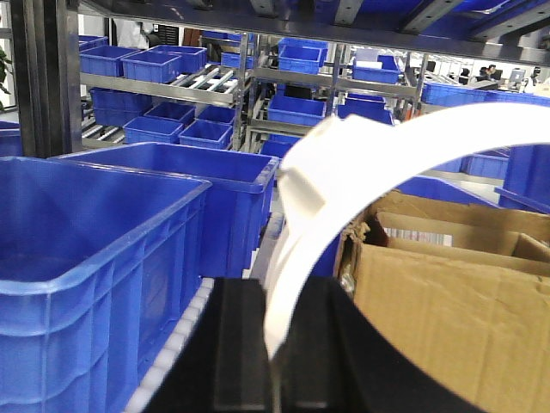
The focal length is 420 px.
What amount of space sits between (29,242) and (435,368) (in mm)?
613

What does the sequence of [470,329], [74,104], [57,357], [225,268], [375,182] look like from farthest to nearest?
[74,104] → [225,268] → [470,329] → [57,357] → [375,182]

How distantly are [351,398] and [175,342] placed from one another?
481 millimetres

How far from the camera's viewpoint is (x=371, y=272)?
366 mm

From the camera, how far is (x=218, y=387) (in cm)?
7.4

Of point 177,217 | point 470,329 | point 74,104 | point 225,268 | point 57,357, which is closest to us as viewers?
point 57,357

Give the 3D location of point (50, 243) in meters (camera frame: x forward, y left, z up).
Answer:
(0.684, 0.359, -0.077)

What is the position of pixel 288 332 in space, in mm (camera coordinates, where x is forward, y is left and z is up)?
(94, -3, -30)

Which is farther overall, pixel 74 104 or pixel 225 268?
pixel 74 104

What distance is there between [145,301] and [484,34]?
0.82 meters

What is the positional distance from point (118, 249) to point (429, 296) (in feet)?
0.84

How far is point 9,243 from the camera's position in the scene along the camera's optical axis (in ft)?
2.20

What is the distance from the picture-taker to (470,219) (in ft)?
1.96

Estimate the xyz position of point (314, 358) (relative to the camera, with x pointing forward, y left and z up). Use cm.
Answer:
(8.6, -0.8, -3.3)

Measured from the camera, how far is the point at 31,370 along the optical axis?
26.8 centimetres

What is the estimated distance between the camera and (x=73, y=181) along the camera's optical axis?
0.66 meters

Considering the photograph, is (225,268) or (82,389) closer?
(82,389)

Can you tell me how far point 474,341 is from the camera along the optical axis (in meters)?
0.36

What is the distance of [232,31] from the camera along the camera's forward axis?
3.083ft

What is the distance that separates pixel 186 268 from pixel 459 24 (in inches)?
28.89

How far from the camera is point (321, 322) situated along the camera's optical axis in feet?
0.31

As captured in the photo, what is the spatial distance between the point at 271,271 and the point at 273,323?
0.065ft

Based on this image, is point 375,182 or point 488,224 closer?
point 375,182
